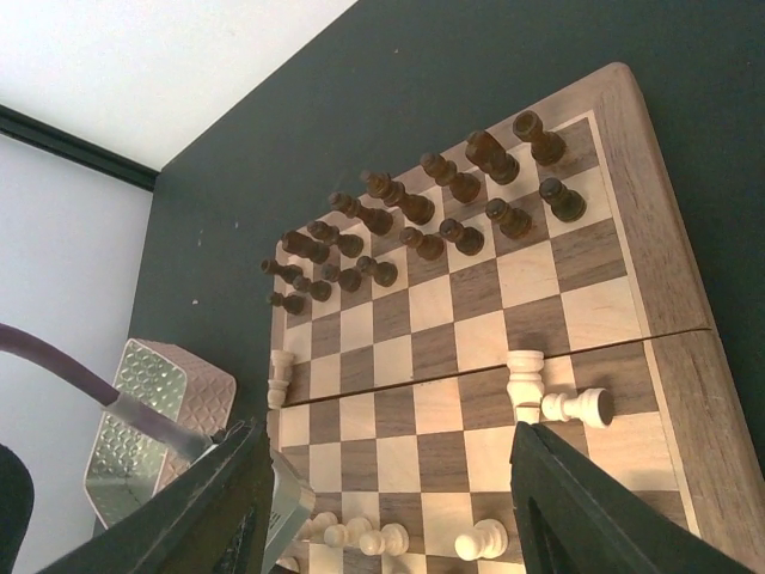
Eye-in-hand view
How far past the fingertips, in the pointing direction, is the light square at pixel (601,317)?
Options: 49 cm | 23 cm | 103 cm | 11 cm
11 cm
If I wanted my jaws lined up with the board at pixel (601,281), how far would I slide sideways?
Options: 10 cm left | 10 cm right
10 cm right
L/R offset to the light square at pixel (601,317) from the tips?
Options: 10 cm right | 10 cm left
10 cm right
How far in front of the end effector tip, along its axis, is the board at pixel (601,281)?
Options: 18 cm | 6 cm | 12 cm | 8 cm
12 cm
